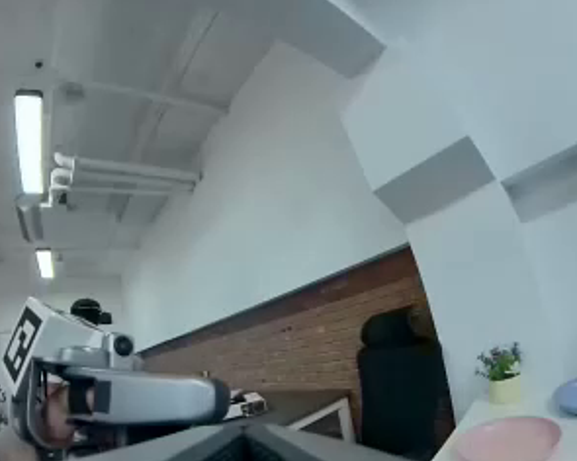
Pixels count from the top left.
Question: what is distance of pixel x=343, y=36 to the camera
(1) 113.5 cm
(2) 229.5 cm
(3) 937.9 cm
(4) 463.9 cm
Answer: (1)

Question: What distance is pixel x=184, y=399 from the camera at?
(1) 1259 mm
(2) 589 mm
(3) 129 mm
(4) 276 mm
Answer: (3)

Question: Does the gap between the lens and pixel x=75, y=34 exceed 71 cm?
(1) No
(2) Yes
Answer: (2)

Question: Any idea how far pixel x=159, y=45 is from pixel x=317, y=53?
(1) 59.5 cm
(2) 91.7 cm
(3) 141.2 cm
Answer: (3)

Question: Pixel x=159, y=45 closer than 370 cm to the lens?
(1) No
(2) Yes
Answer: (2)

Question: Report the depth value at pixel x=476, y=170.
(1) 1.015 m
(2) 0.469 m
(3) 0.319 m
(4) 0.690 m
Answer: (1)

